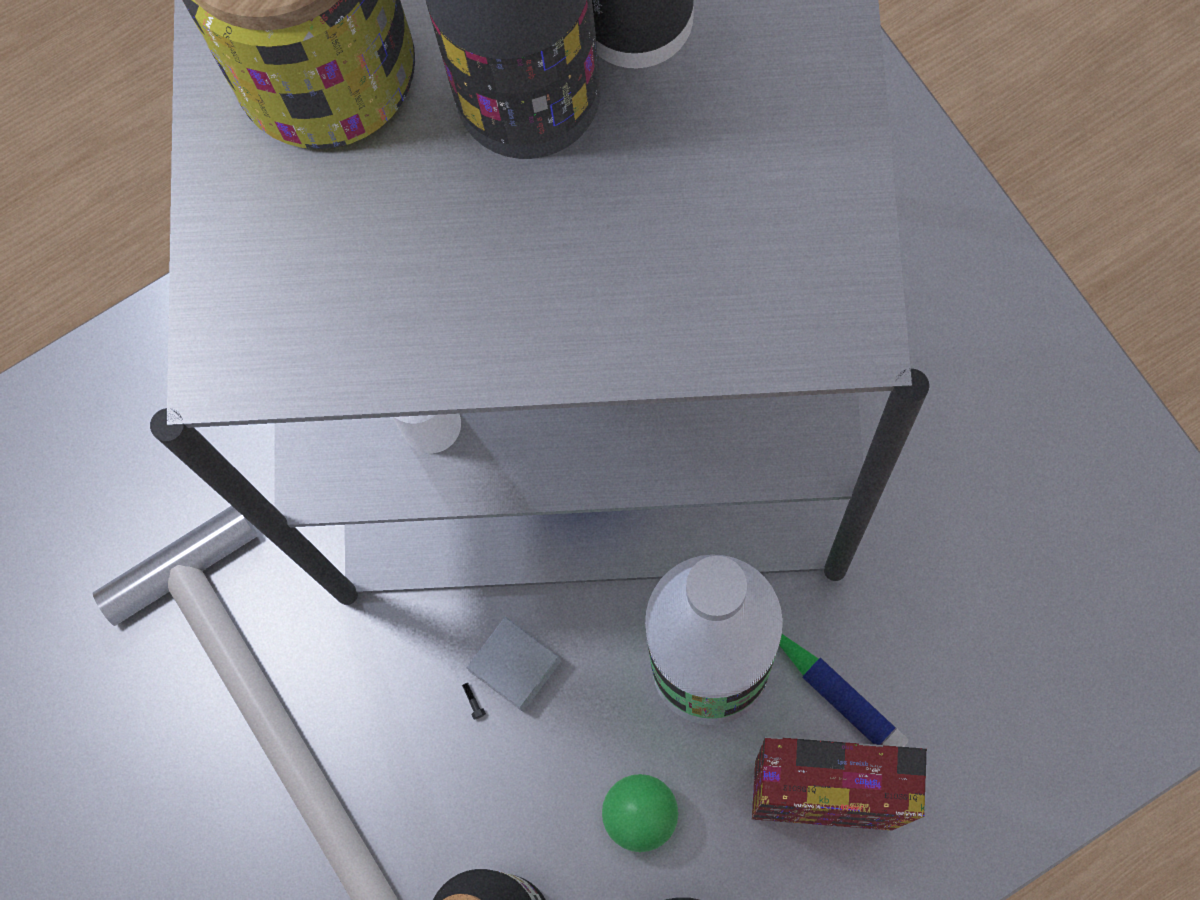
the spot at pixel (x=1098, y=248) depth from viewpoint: 214.7 cm
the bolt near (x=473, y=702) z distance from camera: 119.2 cm
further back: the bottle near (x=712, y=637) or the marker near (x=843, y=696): the marker
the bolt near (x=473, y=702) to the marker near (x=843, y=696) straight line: 23.9 cm
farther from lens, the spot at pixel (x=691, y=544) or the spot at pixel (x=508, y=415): the spot at pixel (x=691, y=544)
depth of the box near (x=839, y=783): 101.0 cm
